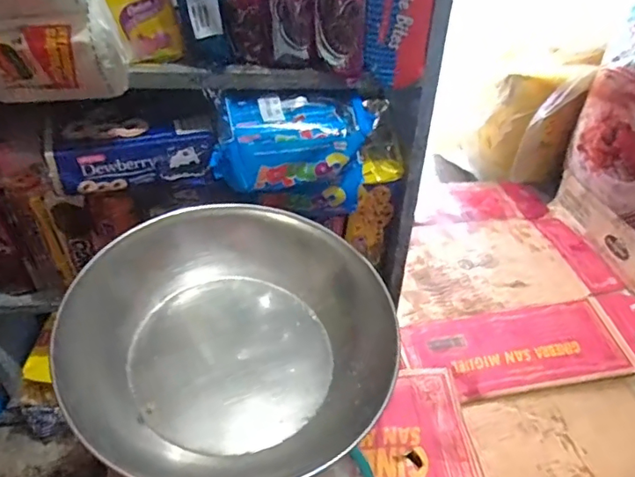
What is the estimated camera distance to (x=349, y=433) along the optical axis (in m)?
0.397

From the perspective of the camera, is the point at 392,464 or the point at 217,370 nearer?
the point at 217,370

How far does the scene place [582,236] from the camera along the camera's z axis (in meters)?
1.247

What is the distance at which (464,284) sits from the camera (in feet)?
3.642

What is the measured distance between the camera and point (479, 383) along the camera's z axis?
949 mm

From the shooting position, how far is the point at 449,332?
40.86 inches

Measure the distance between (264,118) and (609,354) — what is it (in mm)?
832

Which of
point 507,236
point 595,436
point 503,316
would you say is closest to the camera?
point 595,436

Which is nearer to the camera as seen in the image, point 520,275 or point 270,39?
point 270,39

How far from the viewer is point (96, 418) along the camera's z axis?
360 mm

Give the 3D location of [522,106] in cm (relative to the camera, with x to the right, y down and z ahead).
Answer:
(53.0, -33.9, 139.0)

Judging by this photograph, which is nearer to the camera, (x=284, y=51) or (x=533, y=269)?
(x=284, y=51)

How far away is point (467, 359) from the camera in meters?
0.981

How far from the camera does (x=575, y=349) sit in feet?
3.243

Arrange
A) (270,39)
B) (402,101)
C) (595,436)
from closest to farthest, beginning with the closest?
1. (270,39)
2. (402,101)
3. (595,436)

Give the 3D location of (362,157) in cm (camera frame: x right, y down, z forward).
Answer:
(4.8, -8.5, 57.2)

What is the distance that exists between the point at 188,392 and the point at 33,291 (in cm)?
33.9

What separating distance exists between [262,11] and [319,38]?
52 millimetres

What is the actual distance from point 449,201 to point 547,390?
58.1 centimetres

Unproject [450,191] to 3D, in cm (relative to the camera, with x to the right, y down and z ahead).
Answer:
(35.0, -12.4, 141.5)

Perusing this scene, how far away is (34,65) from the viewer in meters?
0.412

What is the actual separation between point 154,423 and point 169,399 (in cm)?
2.3

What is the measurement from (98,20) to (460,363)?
80.7 centimetres
